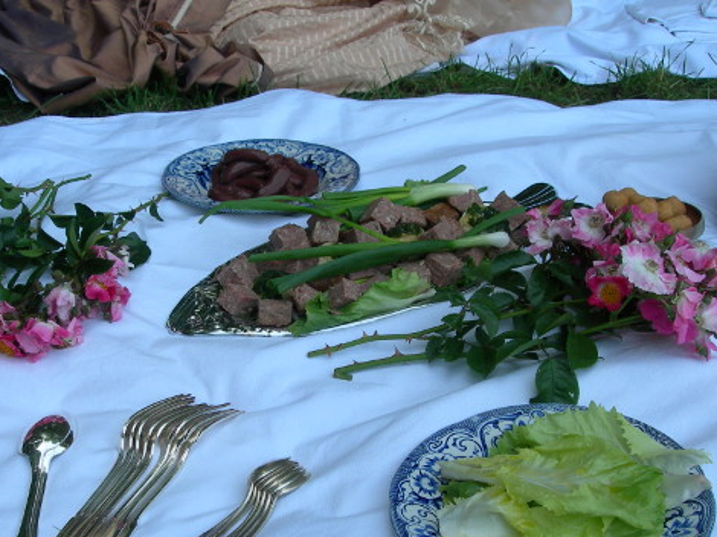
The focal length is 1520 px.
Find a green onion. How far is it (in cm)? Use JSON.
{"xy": [350, 199], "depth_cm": 175.4}
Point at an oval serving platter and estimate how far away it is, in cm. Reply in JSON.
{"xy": [221, 321], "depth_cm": 160.5}
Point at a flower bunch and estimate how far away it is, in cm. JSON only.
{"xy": [574, 298], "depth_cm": 150.9}
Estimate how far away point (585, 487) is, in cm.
123.8
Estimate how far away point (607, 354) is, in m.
1.481
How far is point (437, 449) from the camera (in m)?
1.361
